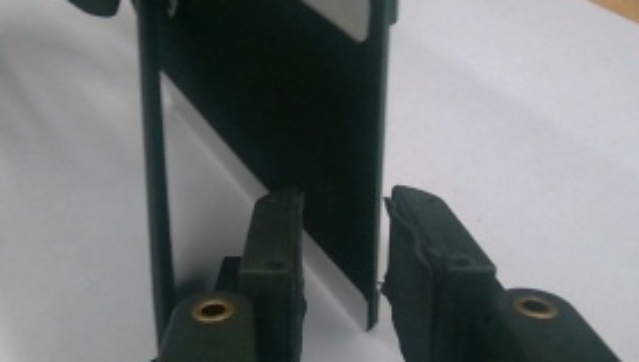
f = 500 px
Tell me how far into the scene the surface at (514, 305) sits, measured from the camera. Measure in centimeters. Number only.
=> 6.9
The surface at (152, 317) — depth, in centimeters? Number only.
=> 17.8
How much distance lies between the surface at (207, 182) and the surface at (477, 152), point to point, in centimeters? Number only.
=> 13.6
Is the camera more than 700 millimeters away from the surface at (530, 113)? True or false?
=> False
